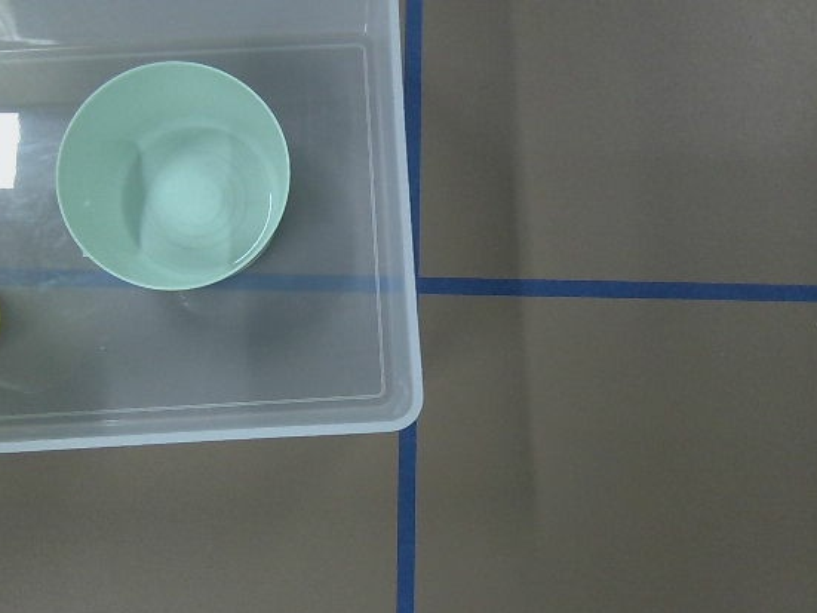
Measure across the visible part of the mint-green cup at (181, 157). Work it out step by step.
Real size: about 12.0 cm
Edge pixels: (122, 278), (224, 73)
Size in the image = sqrt((224 - 122)^2 + (278 - 73)^2) = 229 px
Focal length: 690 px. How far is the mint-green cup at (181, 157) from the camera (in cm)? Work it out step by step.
Depth = focal length * real size / size in the image = 690 * 12.0 / 229 = 36.2 cm
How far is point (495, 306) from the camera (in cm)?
39.9
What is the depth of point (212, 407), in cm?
38.9
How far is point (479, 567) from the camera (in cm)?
38.8
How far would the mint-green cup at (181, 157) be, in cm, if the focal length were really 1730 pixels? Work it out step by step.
Depth = focal length * real size / size in the image = 1730 * 12.0 / 229 = 90.7 cm
